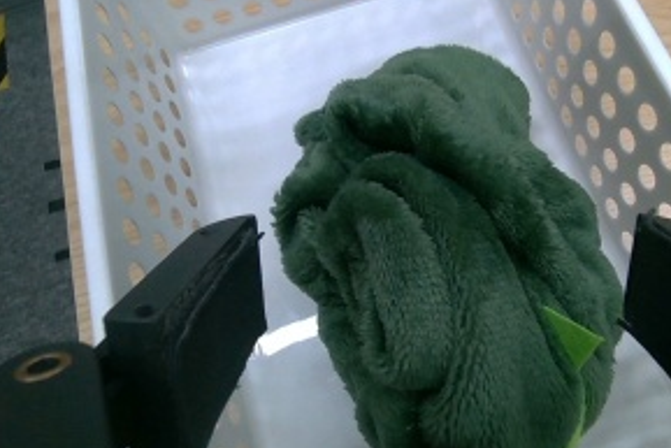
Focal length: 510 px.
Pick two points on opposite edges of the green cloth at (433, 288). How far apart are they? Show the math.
Actual size ≈ 9.6 cm
Edges: (324, 339), (592, 216)
Size in the image = √((592 - 324)² + (339 - 216)²) = 295 px
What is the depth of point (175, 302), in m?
0.069
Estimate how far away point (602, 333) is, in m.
0.134
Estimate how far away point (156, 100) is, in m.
0.198
